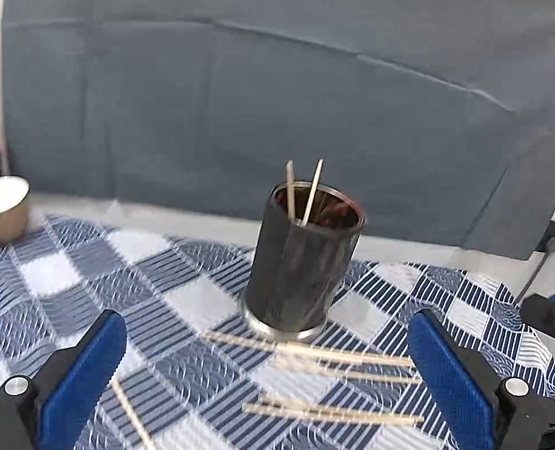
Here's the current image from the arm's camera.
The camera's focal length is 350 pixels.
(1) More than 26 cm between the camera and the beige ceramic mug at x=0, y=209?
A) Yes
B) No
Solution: A)
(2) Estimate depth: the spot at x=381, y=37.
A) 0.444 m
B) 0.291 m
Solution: A)
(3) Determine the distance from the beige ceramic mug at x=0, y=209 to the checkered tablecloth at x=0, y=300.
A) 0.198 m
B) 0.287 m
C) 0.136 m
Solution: C)
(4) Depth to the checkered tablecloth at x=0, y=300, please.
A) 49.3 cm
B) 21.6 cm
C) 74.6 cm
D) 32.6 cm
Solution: D)
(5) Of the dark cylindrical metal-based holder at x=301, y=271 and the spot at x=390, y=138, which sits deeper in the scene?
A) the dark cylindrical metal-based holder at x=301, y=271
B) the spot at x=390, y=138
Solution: B)
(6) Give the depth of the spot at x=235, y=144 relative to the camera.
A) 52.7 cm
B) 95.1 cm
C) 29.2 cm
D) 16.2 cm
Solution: A)
